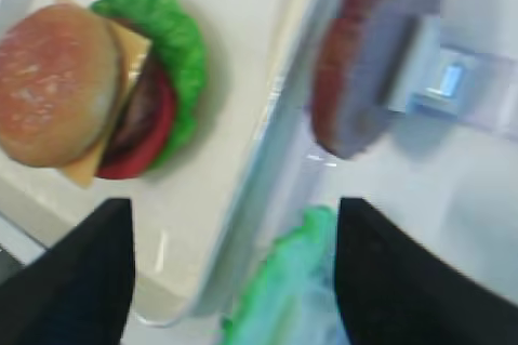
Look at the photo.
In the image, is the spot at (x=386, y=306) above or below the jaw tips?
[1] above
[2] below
2
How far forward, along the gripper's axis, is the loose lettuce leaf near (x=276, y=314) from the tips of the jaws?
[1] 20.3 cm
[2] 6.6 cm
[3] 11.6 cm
2
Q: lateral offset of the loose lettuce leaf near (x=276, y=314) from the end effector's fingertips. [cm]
Right: 1.7 cm.
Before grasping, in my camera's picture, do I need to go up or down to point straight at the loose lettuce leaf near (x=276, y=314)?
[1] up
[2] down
2
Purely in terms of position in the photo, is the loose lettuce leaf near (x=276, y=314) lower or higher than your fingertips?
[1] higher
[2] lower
2
